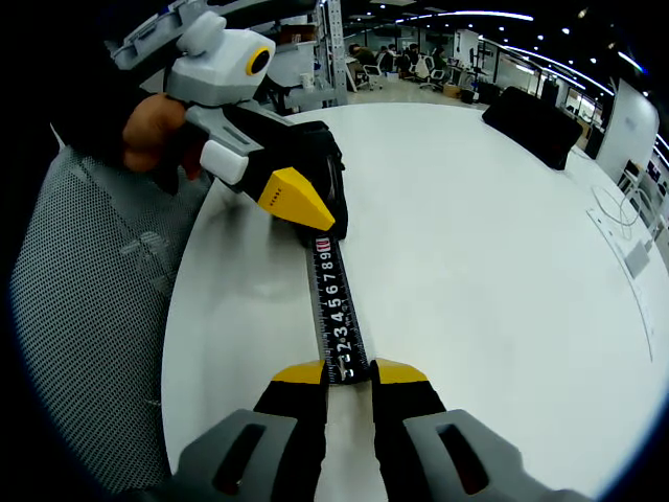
> What distance is point [522, 214] from the camera at? (in cm) Return JSON.
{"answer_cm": 18.9}
> Estimate the real-world distance between point [221, 381] and point [522, 214]. (in cm) Return JSON.
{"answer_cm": 32.6}
> Point [221, 381] vs point [423, 265]: is the first one nearer the camera? Return JSON.
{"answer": true}
